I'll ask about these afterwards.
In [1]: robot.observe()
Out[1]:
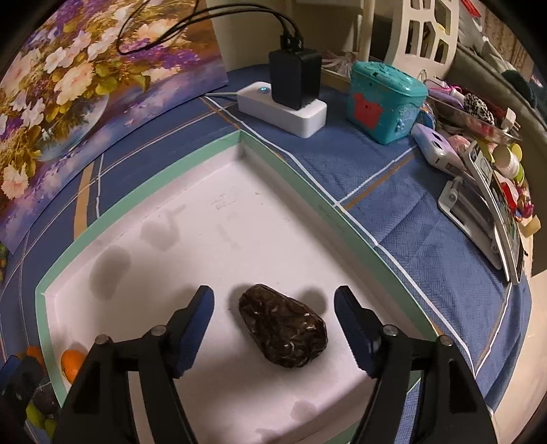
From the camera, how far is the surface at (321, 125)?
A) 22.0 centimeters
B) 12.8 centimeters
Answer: A) 22.0 centimeters
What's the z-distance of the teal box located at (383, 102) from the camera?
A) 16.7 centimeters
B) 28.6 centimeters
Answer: A) 16.7 centimeters
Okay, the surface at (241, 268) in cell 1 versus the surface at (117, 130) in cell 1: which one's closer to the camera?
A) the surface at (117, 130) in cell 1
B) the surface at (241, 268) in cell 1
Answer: B) the surface at (241, 268) in cell 1
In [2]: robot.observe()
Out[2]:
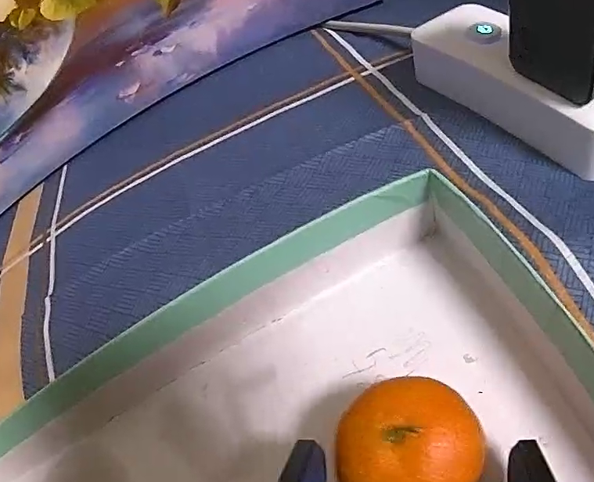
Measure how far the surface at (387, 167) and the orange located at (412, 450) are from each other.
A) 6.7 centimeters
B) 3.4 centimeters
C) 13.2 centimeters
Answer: C) 13.2 centimeters
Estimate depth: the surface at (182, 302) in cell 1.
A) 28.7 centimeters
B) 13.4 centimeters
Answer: B) 13.4 centimeters
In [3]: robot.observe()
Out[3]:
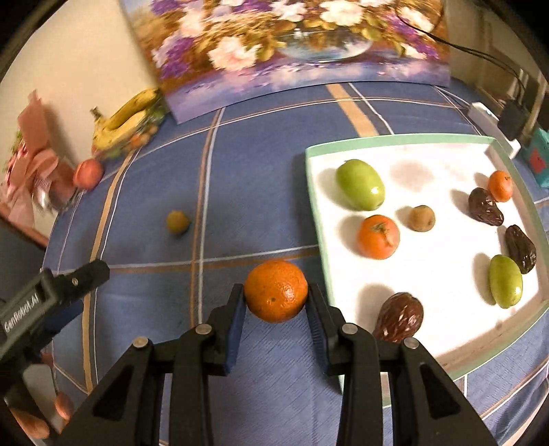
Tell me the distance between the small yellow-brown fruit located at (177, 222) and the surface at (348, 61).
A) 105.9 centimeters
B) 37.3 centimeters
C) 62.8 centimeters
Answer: B) 37.3 centimeters
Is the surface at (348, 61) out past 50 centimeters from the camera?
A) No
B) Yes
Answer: A) No
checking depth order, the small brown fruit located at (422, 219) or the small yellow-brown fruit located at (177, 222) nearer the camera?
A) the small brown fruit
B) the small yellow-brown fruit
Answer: A) the small brown fruit
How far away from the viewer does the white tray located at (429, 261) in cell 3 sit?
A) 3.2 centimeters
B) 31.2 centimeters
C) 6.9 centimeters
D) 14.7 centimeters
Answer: D) 14.7 centimeters
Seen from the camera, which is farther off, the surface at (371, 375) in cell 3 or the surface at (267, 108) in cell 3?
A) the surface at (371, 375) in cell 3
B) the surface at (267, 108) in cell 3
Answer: B) the surface at (267, 108) in cell 3
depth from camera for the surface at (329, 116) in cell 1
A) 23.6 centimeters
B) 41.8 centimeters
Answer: A) 23.6 centimeters
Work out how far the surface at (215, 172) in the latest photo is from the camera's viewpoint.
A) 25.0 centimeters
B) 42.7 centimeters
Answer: A) 25.0 centimeters
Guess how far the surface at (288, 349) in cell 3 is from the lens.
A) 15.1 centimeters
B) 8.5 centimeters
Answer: A) 15.1 centimeters
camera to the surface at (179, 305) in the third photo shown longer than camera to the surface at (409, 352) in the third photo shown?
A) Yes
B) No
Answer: A) Yes
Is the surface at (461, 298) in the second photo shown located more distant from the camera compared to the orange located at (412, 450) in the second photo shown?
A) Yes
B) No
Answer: A) Yes
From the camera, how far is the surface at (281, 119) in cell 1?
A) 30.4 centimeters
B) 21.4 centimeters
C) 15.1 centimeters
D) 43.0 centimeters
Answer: B) 21.4 centimeters
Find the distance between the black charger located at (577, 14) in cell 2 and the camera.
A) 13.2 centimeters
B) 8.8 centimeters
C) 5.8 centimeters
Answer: A) 13.2 centimeters
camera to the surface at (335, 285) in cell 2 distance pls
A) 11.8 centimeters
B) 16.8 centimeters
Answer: B) 16.8 centimeters
